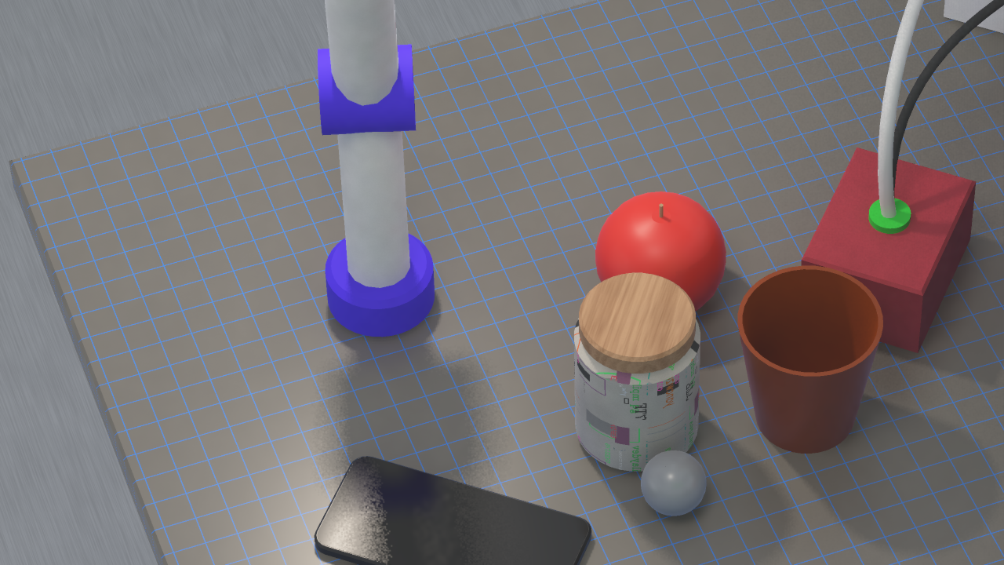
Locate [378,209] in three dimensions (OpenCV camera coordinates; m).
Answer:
(-0.076, -0.045, 2.481)

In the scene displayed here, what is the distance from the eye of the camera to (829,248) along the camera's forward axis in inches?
99.07

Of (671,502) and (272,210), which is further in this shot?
(272,210)

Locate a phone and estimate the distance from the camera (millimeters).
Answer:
(441, 523), 2446 millimeters

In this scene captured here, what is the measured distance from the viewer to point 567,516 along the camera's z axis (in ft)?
8.028

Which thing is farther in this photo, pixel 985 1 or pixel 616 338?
pixel 985 1

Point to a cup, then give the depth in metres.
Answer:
(808, 354), 2.508 metres

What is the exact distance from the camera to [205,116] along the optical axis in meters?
2.684

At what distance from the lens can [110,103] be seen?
12.582 feet

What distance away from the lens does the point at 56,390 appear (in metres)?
3.605

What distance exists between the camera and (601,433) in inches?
96.65

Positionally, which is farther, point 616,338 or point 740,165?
point 740,165

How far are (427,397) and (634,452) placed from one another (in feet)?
0.481

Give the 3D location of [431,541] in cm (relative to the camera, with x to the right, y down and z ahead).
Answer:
(-4.2, 15.6, 243.7)

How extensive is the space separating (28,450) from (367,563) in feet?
3.869

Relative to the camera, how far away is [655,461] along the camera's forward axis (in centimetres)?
243.8

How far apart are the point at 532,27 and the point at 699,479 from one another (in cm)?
42.8

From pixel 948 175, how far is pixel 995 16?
0.194m

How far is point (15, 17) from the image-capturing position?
3914 millimetres
